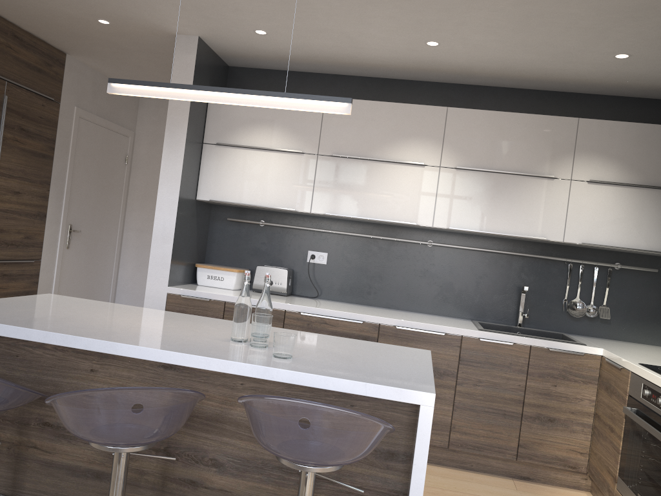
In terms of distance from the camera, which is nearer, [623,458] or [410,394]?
[410,394]

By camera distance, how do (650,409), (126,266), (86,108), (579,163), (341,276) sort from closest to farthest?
1. (650,409)
2. (579,163)
3. (341,276)
4. (86,108)
5. (126,266)

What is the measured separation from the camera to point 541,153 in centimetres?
366

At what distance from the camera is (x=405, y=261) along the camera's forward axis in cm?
410

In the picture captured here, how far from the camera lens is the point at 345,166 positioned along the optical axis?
3.86m

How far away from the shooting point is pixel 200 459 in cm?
202

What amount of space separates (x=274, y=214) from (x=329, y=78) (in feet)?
3.54

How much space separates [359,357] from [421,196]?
1.87m

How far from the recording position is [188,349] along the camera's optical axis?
190cm

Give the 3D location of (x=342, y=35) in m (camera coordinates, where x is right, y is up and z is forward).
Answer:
(0.07, 1.27, 3.42)

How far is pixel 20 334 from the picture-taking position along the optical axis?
192cm

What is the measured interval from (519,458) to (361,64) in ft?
8.90

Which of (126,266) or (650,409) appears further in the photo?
(126,266)

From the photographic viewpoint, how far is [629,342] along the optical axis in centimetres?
384

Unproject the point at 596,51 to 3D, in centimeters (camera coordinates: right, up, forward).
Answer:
(148, 109, 319)

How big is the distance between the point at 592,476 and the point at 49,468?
280 centimetres

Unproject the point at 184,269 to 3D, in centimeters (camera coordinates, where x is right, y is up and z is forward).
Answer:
(-101, -15, 397)

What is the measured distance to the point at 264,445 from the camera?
1608 mm

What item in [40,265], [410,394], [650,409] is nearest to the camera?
[410,394]

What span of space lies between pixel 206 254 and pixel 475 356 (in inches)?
82.9

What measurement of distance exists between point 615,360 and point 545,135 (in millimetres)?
1445

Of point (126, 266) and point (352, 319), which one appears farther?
point (126, 266)

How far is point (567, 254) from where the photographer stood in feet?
12.9
